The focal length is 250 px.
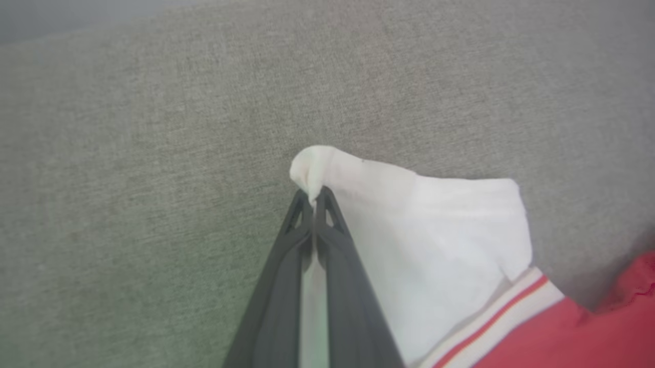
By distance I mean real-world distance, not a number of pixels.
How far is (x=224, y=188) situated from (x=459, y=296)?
0.420 ft

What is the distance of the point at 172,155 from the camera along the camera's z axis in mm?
125

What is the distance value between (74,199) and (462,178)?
0.651ft

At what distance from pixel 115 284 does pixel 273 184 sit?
3.35 inches

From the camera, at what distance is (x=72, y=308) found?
10.7 cm

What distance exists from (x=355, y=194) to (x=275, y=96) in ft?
0.224

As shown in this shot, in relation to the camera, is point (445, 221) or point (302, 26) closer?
point (445, 221)

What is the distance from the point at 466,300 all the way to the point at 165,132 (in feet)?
0.570

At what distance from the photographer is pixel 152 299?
11.2cm

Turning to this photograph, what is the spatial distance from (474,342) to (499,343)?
12 mm

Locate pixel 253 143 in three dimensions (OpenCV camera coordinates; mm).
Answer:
(-38, -16, 130)

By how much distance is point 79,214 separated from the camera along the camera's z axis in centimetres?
11.4

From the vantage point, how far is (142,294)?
0.112 m

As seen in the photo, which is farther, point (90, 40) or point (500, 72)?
point (500, 72)

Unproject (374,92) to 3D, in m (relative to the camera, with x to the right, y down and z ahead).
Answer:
(0.028, -0.047, 0.144)

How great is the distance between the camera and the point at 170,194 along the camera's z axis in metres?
0.121

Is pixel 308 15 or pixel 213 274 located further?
pixel 308 15

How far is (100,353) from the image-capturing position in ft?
0.346

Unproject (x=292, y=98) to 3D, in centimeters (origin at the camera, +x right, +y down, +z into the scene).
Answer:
(-1.8, -4.2, 13.8)

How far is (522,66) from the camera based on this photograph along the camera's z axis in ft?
0.532

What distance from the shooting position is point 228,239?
120 mm
